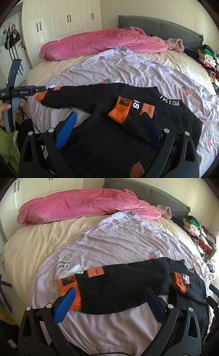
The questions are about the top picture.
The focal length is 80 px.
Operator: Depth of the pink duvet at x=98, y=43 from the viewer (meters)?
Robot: The depth is 0.715 m.
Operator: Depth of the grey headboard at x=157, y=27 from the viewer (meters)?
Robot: The depth is 1.212 m.
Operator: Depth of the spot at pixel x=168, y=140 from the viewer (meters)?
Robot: The depth is 0.050 m.
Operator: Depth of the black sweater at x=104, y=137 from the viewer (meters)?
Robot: The depth is 0.186 m.
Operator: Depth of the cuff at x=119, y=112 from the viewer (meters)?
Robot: The depth is 0.231 m.
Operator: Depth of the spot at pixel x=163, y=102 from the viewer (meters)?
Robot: The depth is 0.250 m.
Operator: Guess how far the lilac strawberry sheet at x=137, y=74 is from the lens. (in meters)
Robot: About 0.384 m.
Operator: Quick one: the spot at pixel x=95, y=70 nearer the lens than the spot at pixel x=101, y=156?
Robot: Nope.
